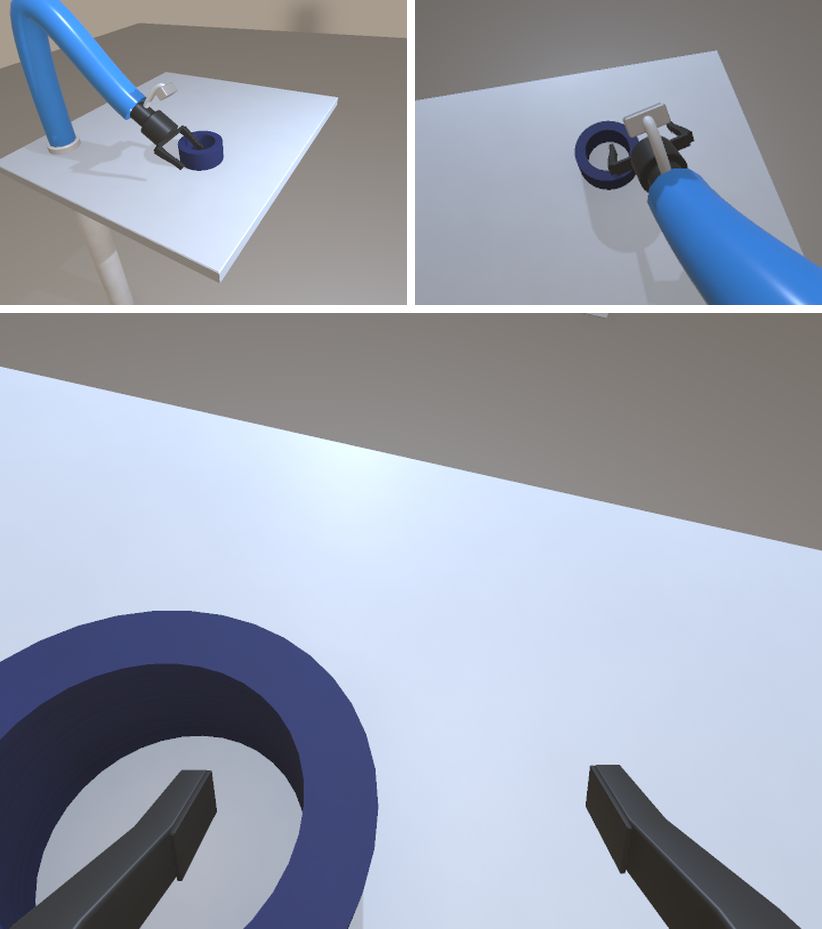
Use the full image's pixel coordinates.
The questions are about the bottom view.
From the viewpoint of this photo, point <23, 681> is 13.9 centimeters away.
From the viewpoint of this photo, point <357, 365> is 180.7 centimeters away.
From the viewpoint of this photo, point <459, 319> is 211.1 centimeters away.
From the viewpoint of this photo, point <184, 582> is 22.3 centimeters away.
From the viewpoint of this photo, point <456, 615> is 23.4 centimeters away.
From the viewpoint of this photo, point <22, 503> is 23.6 centimeters away.
